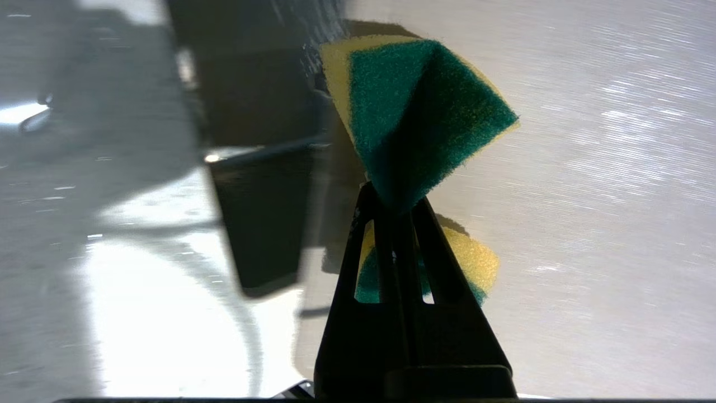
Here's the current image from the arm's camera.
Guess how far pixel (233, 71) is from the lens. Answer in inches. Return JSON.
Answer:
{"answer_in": 7.1}
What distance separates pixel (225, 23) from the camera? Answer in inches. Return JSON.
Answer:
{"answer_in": 6.8}
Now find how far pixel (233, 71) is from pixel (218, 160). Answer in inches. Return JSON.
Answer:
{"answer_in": 1.8}
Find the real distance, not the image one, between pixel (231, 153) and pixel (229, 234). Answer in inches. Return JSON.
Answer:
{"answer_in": 1.9}
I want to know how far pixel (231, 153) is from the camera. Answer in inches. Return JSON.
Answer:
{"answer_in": 7.7}
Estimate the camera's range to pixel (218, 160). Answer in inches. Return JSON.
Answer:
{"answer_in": 7.6}
